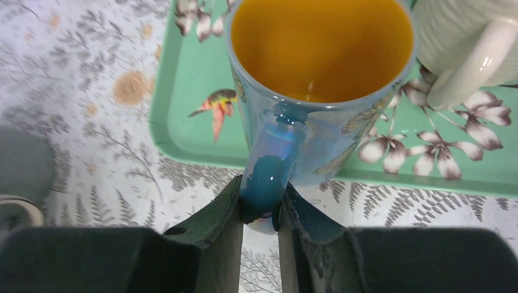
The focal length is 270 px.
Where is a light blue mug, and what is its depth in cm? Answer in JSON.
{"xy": [305, 135], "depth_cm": 11.3}
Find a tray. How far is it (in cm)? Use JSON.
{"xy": [457, 143], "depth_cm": 20.5}
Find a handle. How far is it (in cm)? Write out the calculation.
Location: (459, 82)
Opposite edges: (466, 58), (488, 78)
Span in pixels = √((488 − 466)² + (78 − 58)²) = 30 px
Actual span ≈ 1.6 cm
Distance from the camera = focal length × actual span ÷ span in pixels = 270 × 1.6 ÷ 30 = 14.4 cm
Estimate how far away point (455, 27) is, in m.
0.170
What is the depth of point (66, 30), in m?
0.322
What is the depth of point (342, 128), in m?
0.114
